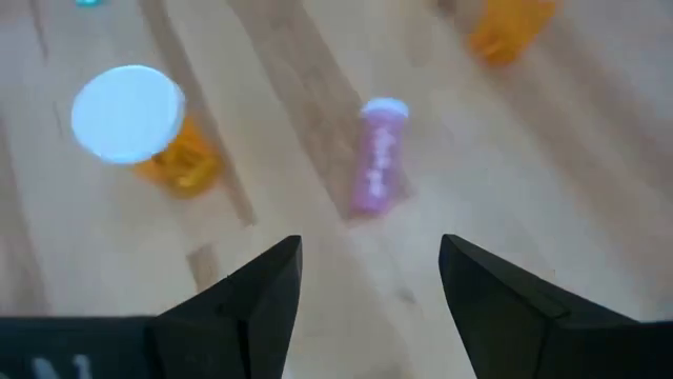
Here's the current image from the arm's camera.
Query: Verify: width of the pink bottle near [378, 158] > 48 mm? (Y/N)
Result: N
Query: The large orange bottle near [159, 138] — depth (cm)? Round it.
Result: The range from the camera to the large orange bottle near [159, 138] is 14 cm.
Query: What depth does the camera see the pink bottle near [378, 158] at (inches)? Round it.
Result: Looking through the camera, the pink bottle near [378, 158] is about 8 in away.
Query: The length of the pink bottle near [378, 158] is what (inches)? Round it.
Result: The overall length of the pink bottle near [378, 158] works out to 3 in.
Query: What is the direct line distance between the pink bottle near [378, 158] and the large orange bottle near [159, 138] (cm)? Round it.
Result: From the pink bottle near [378, 158] to the large orange bottle near [159, 138] it is 12 cm.
